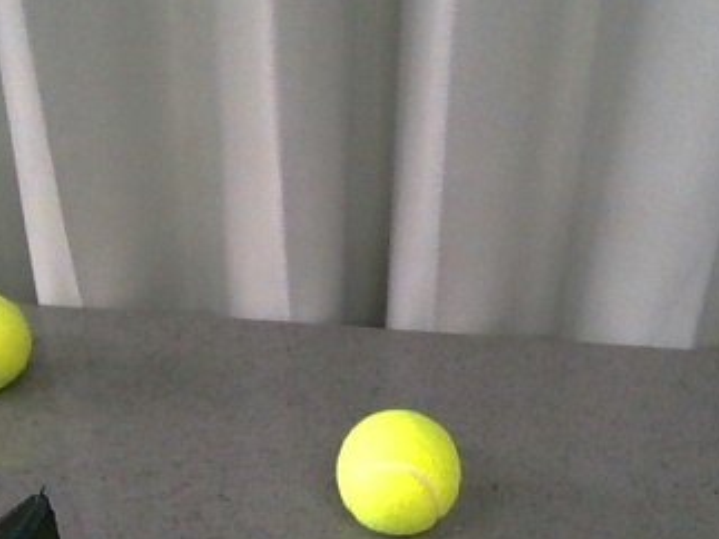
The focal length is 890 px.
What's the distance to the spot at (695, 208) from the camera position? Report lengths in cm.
62.8 cm.
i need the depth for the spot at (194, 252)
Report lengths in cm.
71.4 cm.
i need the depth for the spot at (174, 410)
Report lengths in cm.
58.9 cm.
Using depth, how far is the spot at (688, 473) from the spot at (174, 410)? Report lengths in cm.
33.3 cm.
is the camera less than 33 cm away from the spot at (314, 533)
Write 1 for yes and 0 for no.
0
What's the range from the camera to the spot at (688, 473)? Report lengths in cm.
54.4 cm.
